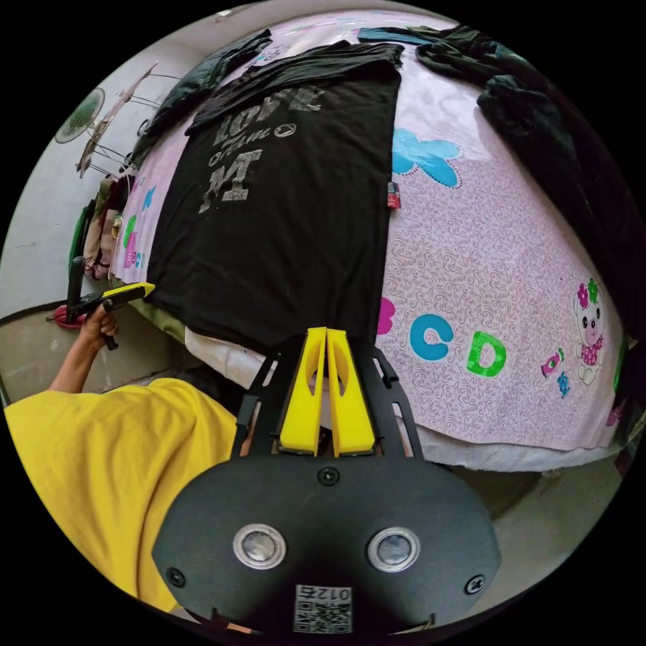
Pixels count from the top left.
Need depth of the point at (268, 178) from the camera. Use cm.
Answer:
23.6 cm.
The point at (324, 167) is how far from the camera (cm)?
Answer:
20.4 cm.
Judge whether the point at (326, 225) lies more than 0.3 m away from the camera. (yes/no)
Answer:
No.
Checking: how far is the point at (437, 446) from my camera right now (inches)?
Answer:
8.4 in.
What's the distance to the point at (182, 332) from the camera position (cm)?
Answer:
38.6 cm.
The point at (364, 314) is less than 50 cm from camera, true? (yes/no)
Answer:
Yes.
